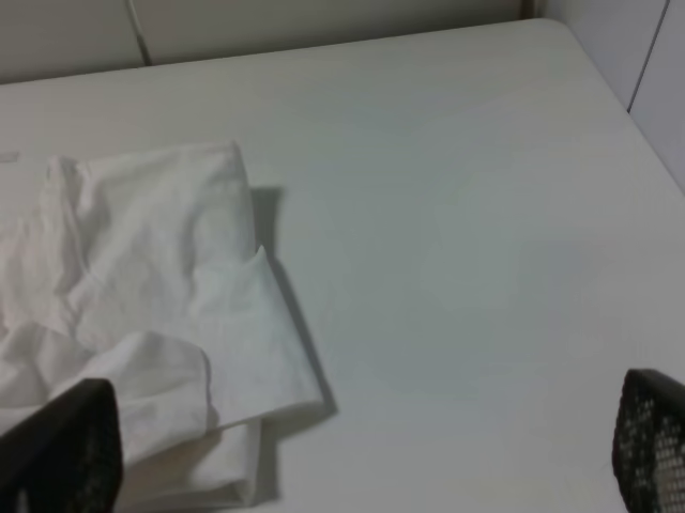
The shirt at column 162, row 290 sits 45.6 cm from the camera.
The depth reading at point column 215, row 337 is 42.0 cm.
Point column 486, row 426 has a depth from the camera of 38.7 cm.
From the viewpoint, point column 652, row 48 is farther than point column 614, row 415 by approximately 13.5 cm.
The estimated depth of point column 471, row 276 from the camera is 46.3 cm.
